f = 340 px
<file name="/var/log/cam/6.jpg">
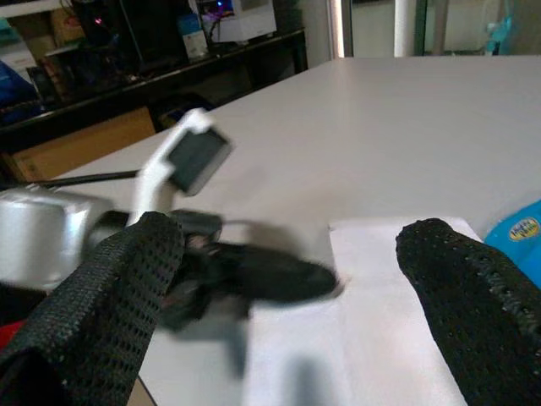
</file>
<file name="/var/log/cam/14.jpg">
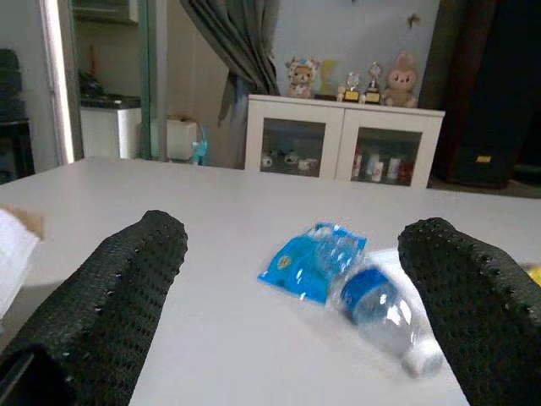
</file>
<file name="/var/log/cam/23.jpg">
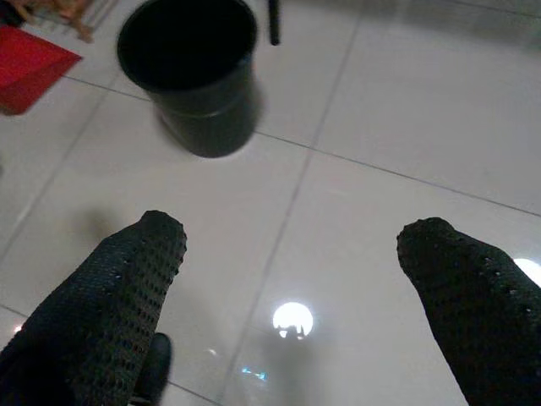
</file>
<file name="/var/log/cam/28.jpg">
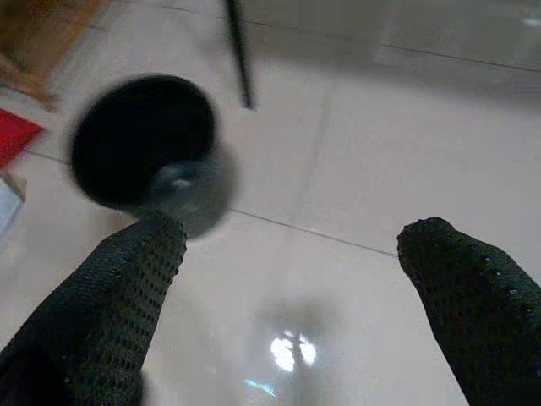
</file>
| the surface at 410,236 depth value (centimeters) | 9.8 |
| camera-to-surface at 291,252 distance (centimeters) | 72.1 |
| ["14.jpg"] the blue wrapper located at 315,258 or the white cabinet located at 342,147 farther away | white cabinet |
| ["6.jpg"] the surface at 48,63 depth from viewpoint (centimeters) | 110.1 |
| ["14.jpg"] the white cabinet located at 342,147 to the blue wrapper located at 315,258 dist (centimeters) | 97.3 |
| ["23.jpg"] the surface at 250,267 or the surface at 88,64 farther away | surface at 88,64 |
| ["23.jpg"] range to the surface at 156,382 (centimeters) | 62.8 |
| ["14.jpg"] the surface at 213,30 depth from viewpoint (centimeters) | 148.2 |
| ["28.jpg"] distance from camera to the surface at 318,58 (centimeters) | 90.0 |
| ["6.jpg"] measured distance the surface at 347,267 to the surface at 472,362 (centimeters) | 14.4 |
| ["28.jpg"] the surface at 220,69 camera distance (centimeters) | 90.6 |
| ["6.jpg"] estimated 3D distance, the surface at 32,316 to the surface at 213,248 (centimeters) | 14.4 |
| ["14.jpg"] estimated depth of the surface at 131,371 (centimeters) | 7.0 |
